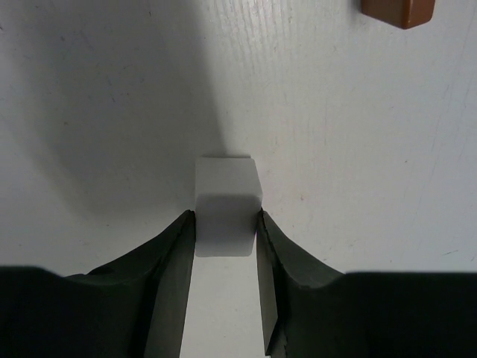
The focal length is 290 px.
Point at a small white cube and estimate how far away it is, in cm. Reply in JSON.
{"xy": [226, 203], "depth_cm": 12.9}
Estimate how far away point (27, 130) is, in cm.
12.4
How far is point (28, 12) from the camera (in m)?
0.10
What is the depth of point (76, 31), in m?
0.10
